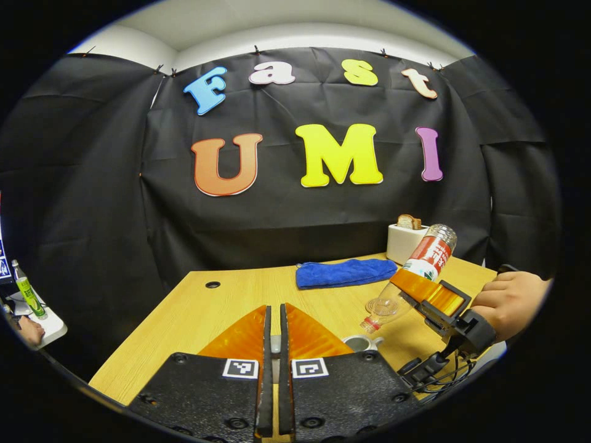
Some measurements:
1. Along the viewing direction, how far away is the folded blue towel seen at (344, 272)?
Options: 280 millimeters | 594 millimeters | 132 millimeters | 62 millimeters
594 millimeters
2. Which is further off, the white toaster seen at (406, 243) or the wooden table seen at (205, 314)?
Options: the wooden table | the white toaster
the white toaster
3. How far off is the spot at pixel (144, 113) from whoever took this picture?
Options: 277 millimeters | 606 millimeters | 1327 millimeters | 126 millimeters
606 millimeters
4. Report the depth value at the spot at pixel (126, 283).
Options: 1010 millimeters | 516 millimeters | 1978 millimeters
516 millimeters
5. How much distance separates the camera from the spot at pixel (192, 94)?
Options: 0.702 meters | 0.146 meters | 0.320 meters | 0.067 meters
0.702 meters
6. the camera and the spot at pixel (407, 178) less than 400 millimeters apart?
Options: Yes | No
No
